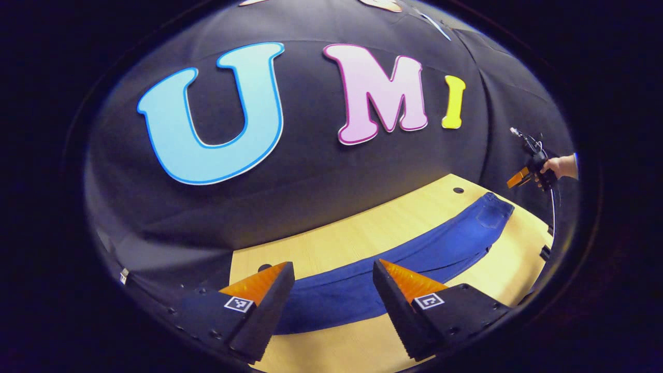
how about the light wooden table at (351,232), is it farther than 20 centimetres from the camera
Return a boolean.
true

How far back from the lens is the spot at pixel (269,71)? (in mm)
~206 millimetres

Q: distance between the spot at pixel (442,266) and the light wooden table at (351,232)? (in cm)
~30 centimetres

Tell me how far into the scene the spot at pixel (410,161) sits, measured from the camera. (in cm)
~49 centimetres

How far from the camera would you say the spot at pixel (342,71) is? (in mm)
~256 millimetres

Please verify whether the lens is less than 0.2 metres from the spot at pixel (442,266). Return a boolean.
false

